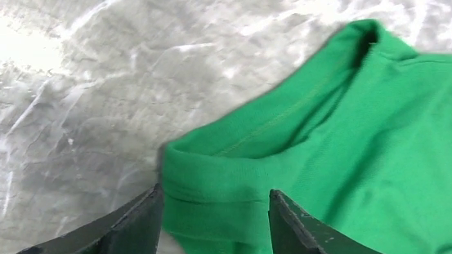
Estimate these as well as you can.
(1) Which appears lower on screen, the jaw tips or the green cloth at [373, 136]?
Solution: the jaw tips
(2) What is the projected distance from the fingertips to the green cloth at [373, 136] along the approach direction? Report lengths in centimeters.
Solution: approximately 10.5cm
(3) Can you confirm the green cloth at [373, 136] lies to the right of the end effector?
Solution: yep
